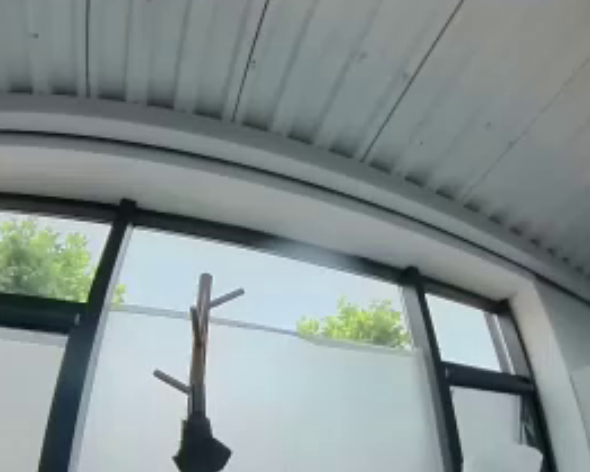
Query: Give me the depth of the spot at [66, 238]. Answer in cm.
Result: ~149.7cm
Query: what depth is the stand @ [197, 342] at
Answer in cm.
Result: ~68.4cm
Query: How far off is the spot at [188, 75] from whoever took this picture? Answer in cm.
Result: ~157.7cm
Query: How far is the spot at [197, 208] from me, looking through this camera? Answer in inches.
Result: ~68.0in
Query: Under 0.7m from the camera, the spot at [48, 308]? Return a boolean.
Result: False
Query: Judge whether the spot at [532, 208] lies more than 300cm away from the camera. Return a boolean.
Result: False
